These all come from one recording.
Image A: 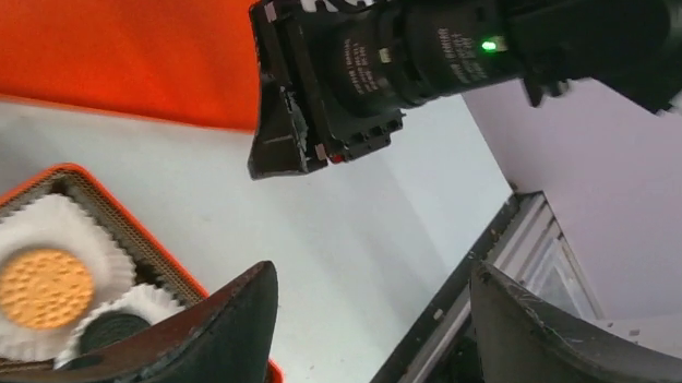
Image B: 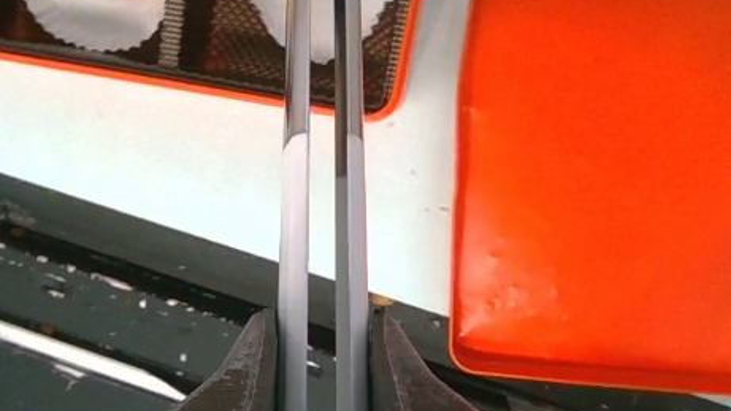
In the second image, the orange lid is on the right.
